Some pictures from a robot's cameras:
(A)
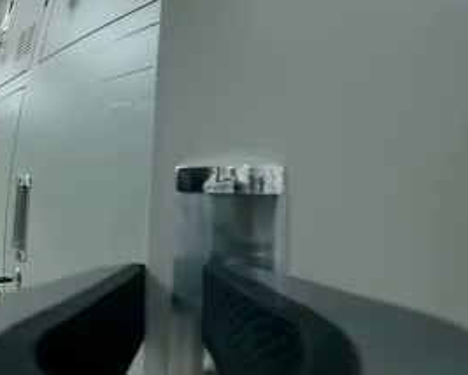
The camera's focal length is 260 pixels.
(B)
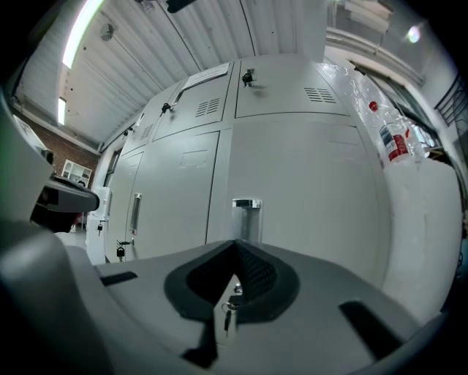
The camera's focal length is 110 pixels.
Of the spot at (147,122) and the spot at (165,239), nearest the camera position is the spot at (165,239).
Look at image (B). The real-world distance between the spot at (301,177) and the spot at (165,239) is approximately 26.7cm.
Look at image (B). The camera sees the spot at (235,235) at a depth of 15.4cm.
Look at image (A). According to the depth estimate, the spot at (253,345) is 8.0cm from the camera.
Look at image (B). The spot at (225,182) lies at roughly 18.2cm from the camera.
